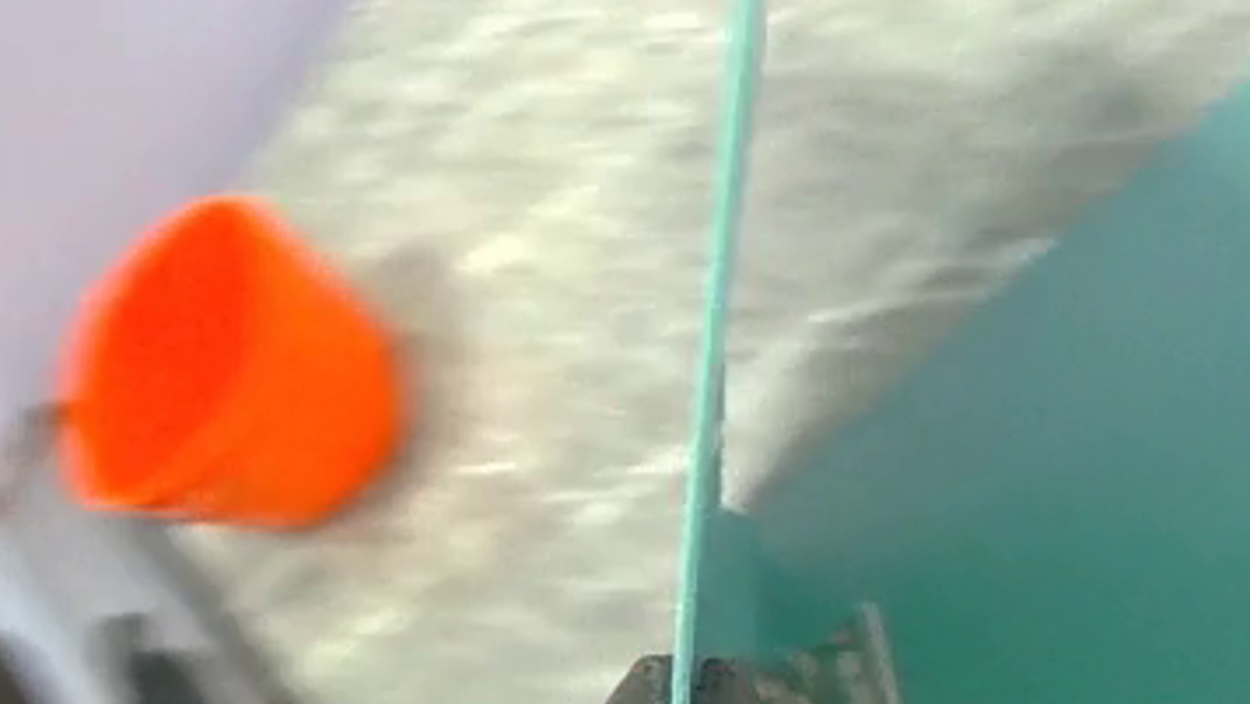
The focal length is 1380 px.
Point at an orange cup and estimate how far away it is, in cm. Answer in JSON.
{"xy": [257, 401], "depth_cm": 45.9}
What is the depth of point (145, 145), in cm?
63.9
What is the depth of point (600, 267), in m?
0.49
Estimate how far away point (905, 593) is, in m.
0.38
